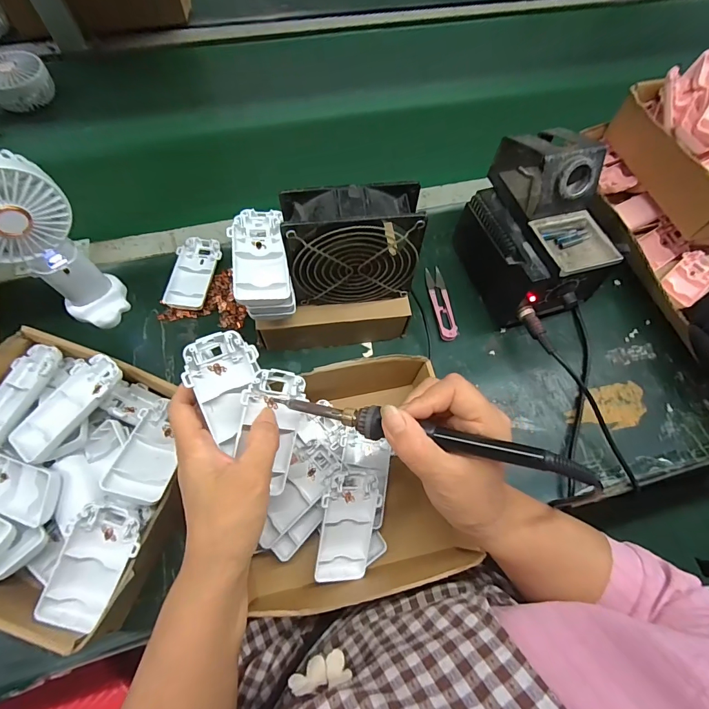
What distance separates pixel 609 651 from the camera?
221mm

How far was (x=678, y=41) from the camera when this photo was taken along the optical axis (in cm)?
123.1

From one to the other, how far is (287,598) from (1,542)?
0.751ft

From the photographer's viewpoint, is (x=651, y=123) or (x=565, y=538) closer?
(x=565, y=538)

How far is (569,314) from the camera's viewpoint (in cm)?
48.2

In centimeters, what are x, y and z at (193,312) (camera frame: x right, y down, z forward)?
(-18.7, -4.8, 45.2)

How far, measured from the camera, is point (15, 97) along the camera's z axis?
22.44 inches

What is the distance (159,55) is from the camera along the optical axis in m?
0.669

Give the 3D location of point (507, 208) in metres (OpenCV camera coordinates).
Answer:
(0.170, -0.162, 0.432)

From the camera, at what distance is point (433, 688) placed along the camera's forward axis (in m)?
0.231

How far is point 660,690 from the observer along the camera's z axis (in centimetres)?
19.6

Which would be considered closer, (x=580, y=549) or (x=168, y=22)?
(x=580, y=549)

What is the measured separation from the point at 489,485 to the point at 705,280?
0.477m

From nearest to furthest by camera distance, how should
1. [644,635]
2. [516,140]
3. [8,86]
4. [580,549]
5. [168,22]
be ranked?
[644,635] < [580,549] < [516,140] < [8,86] < [168,22]

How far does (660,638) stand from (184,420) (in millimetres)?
308

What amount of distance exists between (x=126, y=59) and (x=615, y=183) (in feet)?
2.603

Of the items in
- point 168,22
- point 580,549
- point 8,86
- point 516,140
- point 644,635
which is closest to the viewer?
point 644,635

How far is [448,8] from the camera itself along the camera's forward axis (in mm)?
806

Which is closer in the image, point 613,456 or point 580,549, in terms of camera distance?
point 580,549

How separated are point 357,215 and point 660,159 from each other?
17.33 inches

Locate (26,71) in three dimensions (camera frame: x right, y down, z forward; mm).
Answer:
(-476, -411, 563)

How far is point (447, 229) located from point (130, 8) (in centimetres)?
63.9

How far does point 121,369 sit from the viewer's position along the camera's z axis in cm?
34.7
